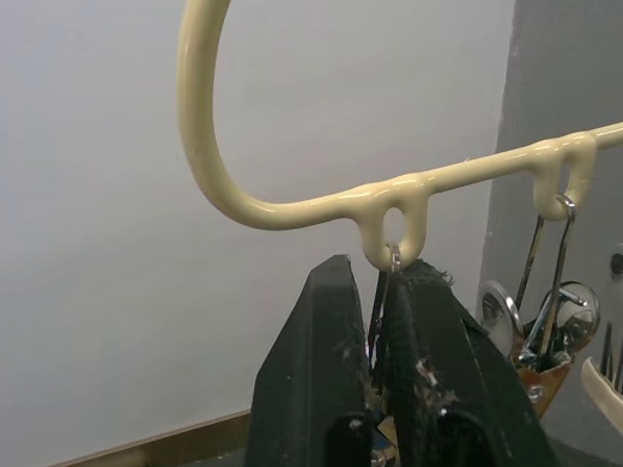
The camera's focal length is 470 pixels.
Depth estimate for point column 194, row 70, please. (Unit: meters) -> 0.066 meters.
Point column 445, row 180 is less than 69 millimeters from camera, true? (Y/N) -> N.
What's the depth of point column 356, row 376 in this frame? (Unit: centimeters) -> 6.4 centimeters.
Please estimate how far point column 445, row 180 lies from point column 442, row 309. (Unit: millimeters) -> 32 millimeters.
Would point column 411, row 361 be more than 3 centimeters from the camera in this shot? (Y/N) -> Y.
